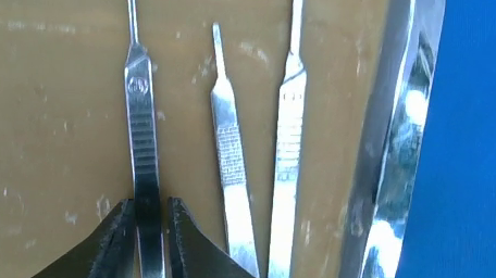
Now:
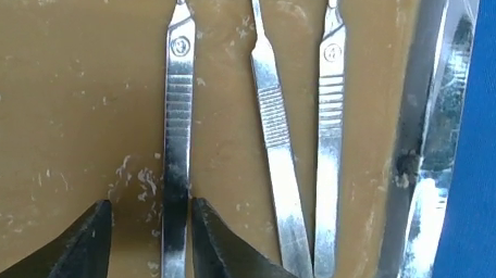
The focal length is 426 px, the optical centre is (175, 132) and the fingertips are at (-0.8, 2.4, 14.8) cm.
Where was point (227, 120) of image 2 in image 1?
[185, 155]
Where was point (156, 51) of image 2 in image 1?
[118, 83]
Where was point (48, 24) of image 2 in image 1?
[15, 49]
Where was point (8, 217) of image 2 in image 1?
out of view
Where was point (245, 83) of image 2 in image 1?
[204, 120]
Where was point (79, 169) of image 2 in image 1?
[36, 192]
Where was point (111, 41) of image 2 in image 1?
[75, 70]
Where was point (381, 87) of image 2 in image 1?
[339, 134]
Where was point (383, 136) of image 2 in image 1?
[340, 183]
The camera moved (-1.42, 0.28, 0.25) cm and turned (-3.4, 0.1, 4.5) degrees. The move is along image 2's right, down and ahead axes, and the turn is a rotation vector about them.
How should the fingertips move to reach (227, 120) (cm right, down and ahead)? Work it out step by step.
Same point in image 1: (185, 155)
Lens distortion: small
With the camera's turn undone = (185, 155) rotated by (3.4, -0.1, -4.5) degrees = (185, 129)
Shift in x = 185 − 227 = -42 px
Pixels from centre = 185 − 175 = 10 px
Depth = (focal length × move right − pixels from centre × move ahead) ÷ shift = (426 × (-1.42) − 10 × 0.25) ÷ (-42) = (-604.92 − 2.5) ÷ (-42) = -607.42 ÷ (-42) = 14.5 cm
Right of the camera = (x − centre x) × depth ÷ focal length = (227 − 175) × 14.5 ÷ 426 = 1.8 cm
Down from the camera = (y − centre y) × depth ÷ focal length = (120 − 132) × 14.5 ÷ 426 = -0.4 cm
From the fingertips = (right, down, depth) − fingertips = (1.8, -0.4, 14.5) − (-0.8, 2.4, 14.8) = (2.6, -2.8, -0.3) cm
Would closing now pinch that exact spot? no
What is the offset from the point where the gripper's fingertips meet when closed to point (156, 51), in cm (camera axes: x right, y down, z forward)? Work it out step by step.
Same point in image 1: (118, 83)
Lens distortion: small
With the camera's turn undone = (118, 83) rotated by (3.4, -0.1, -4.5) degrees = (112, 62)
Shift in x = 112 − 156 = -44 px
Pixels from centre = 112 − 175 = -63 px
Depth = (focal length × move right − pixels from centre × move ahead) ÷ shift = (426 × (-1.42) − (-63) × 0.25) ÷ (-44) = (-604.92 − (-15.75)) ÷ (-44) = -589.17 ÷ (-44) = 13.4 cm
Right of the camera = (x − centre x) × depth ÷ focal length = (156 − 175) × 13.4 ÷ 426 = -0.6 cm
Down from the camera = (y − centre y) × depth ÷ focal length = (51 − 132) × 13.4 ÷ 426 = -2.5 cm
From the fingertips = (right, down, depth) − fingertips = (-0.6, -2.5, 13.4) − (-0.8, 2.4, 14.8) = (0.2, -4.9, -1.4) cm
Would closing now pinch that exact spot? no
